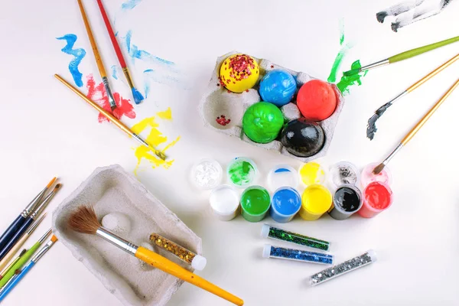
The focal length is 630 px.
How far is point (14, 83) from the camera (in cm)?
78.4
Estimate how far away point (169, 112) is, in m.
0.76
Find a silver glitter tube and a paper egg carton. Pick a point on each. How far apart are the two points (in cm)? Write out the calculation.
Silver glitter tube: at (343, 268), depth ≈ 68.3 cm
Paper egg carton: at (250, 97), depth ≈ 72.8 cm
Offset in the image plane ≈ 21.3 cm
Depth offset = 72.8 − 68.3 = 4.5 cm
Straight-line distance = √(offset in the image plane² + depth offset²) = √(21.3² + 4.5²) = 21.8 cm
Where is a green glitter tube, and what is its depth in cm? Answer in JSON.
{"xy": [294, 238], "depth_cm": 69.7}
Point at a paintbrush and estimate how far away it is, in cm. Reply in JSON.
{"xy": [112, 118], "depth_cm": 75.0}
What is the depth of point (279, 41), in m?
0.79
